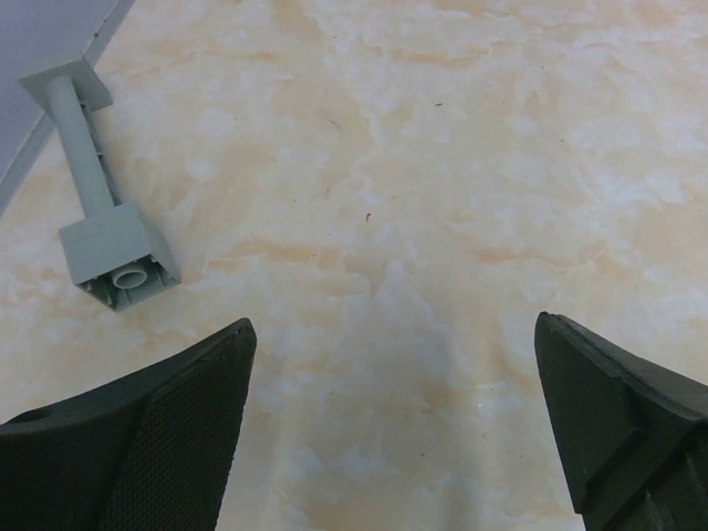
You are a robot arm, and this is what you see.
Depth comparison between the spot at (316,428) and the spot at (76,447): which is farther?
Options: the spot at (76,447) | the spot at (316,428)
the spot at (316,428)
How far off is the spot at (648,242) from whoever took this picture?
Options: 18.6 inches | 8.7 inches
8.7 inches
The spot at (526,301) — depth?
Options: 8.4 inches | 4.7 inches
8.4 inches
how far away is the spot at (635,193) from the spot at (316,428)
Options: 3.6 inches | 7.6 inches
7.6 inches
Which of the spot at (652,66) and the spot at (635,193) is at the greater distance from the camera?
Options: the spot at (635,193) | the spot at (652,66)
the spot at (652,66)
